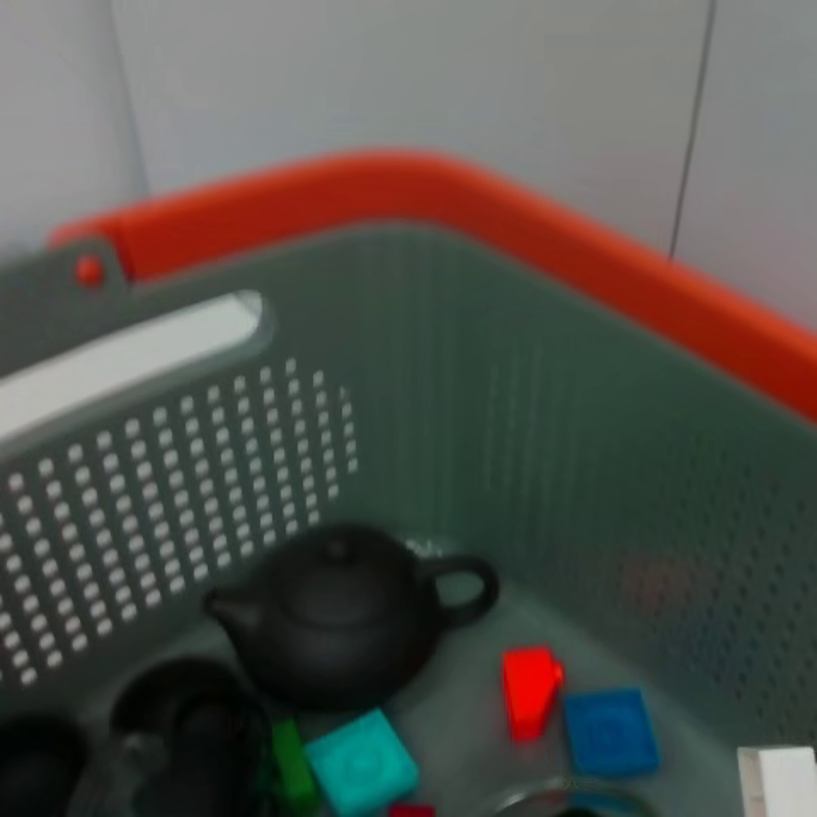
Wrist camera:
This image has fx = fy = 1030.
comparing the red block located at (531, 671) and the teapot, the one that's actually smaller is the red block.
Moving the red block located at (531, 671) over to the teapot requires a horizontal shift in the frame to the left.
